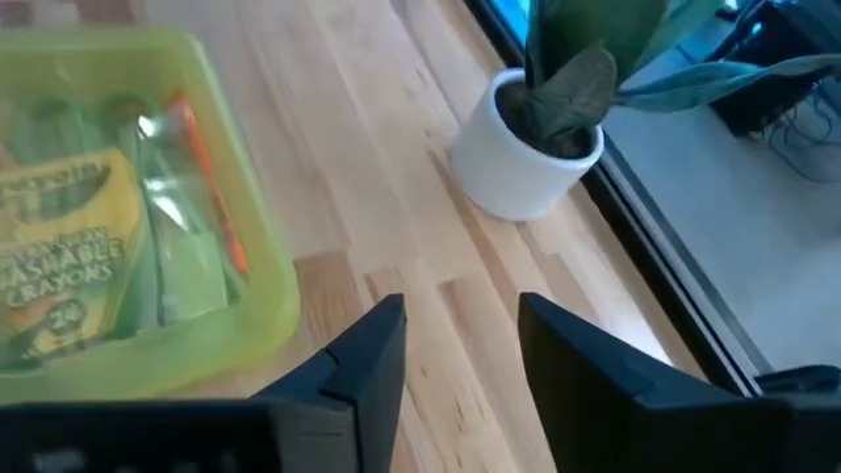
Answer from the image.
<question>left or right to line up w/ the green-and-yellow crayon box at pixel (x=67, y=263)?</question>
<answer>Should be left.</answer>
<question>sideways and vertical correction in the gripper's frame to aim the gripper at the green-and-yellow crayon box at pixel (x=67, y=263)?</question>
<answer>Go 6.9 inches left and 0.9 inches down.</answer>
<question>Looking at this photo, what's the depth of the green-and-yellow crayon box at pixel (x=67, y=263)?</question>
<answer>Approximately 7.6 inches.</answer>
